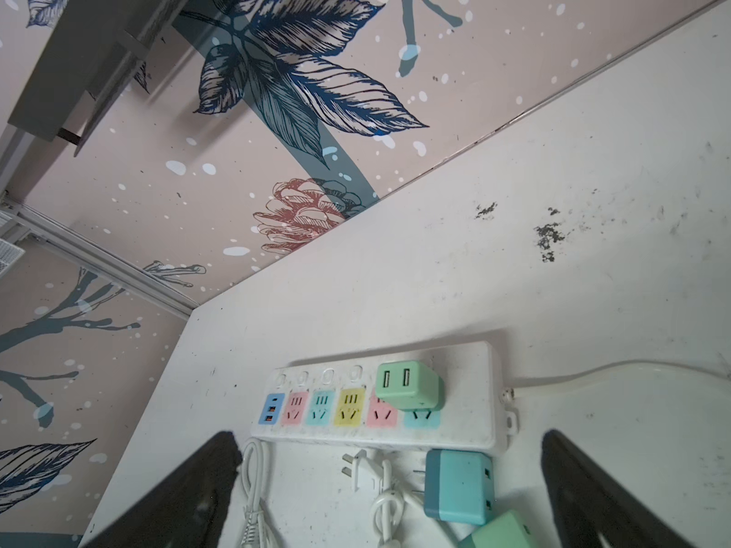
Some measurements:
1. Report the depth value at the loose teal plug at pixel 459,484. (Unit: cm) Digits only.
21.7
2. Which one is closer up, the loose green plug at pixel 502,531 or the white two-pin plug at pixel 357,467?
loose green plug
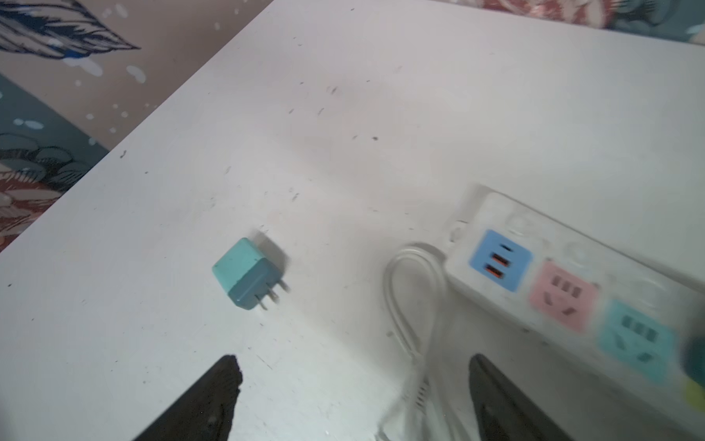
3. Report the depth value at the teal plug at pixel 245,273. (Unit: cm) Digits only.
22.4
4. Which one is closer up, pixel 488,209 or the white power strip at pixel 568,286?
white power strip at pixel 568,286
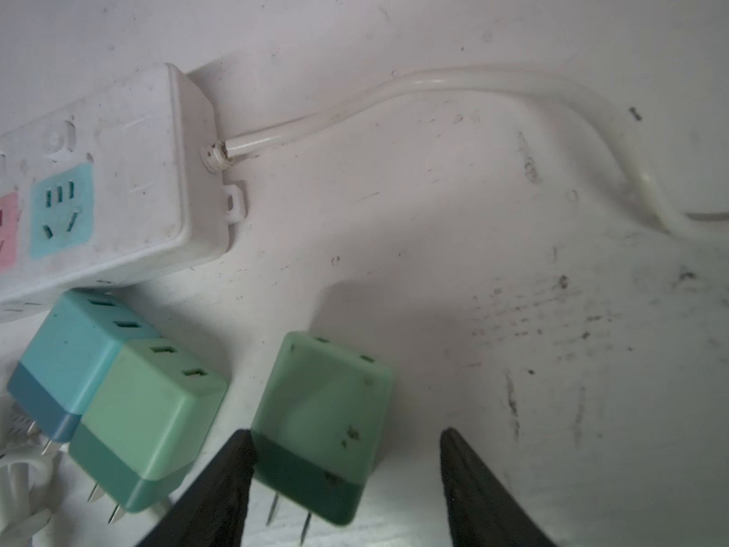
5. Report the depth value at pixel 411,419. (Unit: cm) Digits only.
11.7
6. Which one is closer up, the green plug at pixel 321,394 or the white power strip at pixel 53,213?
green plug
